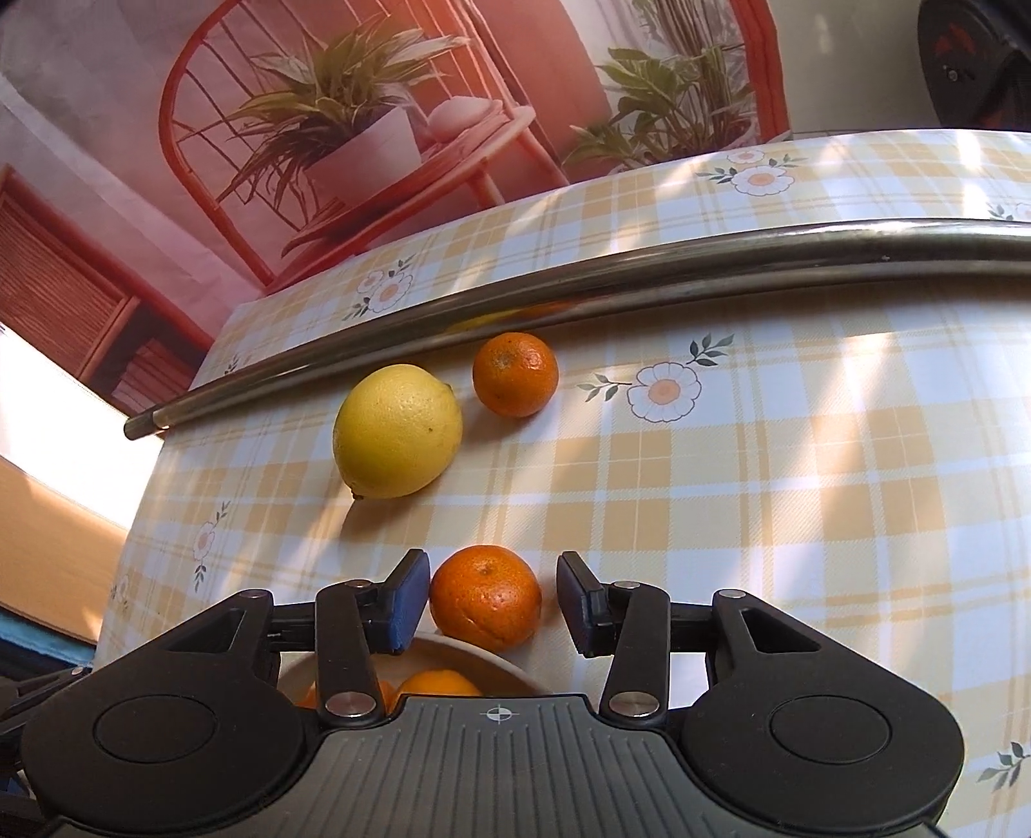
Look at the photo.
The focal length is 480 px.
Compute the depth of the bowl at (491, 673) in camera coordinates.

Approximately 138 millimetres.

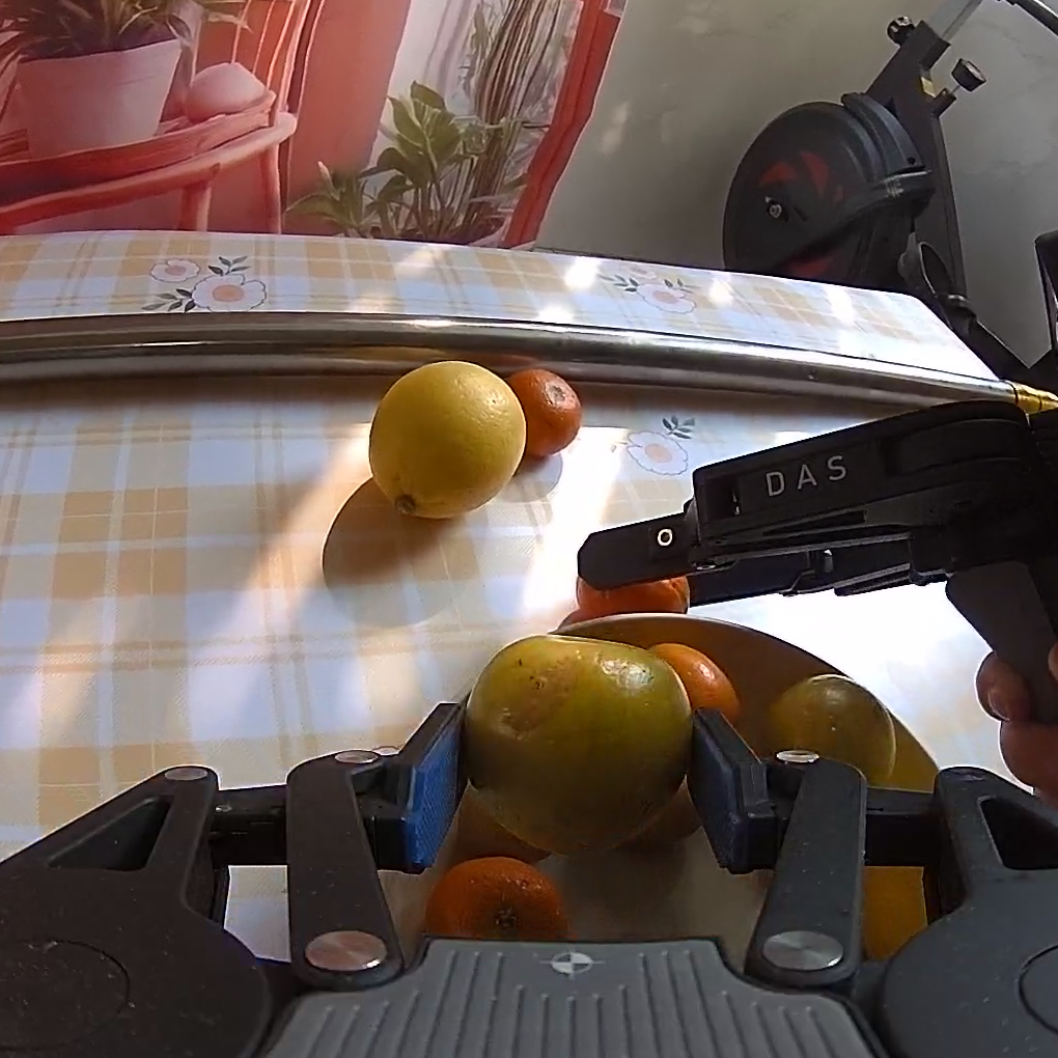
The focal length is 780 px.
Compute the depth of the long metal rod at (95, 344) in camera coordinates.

Approximately 263 millimetres.

